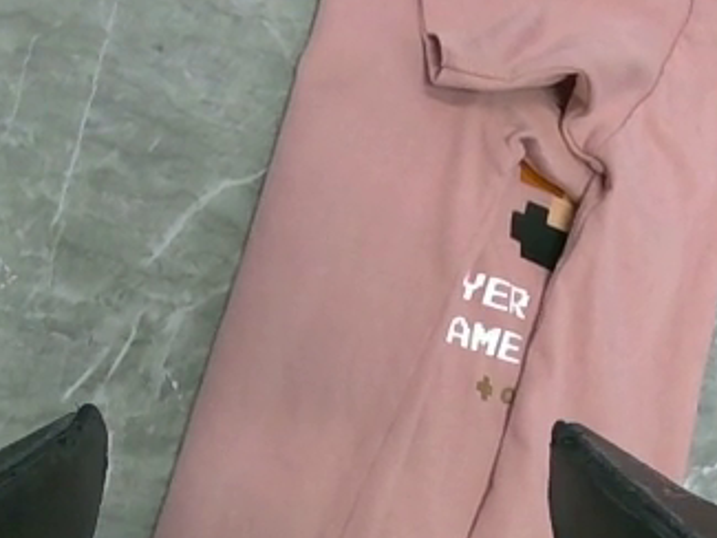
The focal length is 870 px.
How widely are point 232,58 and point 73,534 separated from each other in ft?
0.769

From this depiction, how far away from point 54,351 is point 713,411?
0.335 metres

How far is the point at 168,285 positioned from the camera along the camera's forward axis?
31.1 centimetres

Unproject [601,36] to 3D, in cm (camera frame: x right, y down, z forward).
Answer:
(11.6, -11.1, 42.2)

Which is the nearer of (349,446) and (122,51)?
(122,51)

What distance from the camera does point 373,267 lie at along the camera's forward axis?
351mm

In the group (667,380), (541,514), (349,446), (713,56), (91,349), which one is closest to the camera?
(91,349)

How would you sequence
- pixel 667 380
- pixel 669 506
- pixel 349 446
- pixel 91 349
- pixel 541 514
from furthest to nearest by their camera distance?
pixel 667 380
pixel 541 514
pixel 349 446
pixel 91 349
pixel 669 506

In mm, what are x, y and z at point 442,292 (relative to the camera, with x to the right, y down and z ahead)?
(35, 10, 365)

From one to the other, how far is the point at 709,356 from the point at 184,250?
11.34 inches

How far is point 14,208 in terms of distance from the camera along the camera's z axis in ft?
0.944

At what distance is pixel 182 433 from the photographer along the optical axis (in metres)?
0.309

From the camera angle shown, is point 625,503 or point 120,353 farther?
point 120,353

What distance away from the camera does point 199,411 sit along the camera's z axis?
1.020 ft

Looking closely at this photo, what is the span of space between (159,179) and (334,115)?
0.252 ft

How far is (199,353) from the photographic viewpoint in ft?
1.030

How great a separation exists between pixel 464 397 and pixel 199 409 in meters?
0.116

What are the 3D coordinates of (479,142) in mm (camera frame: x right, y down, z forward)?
(53, -55, 382)

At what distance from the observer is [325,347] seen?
13.29 inches

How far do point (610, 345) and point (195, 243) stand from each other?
20.5 centimetres

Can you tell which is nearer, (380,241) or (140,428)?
(140,428)

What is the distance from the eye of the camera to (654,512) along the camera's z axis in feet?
0.325

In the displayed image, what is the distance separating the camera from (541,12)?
1.334 ft
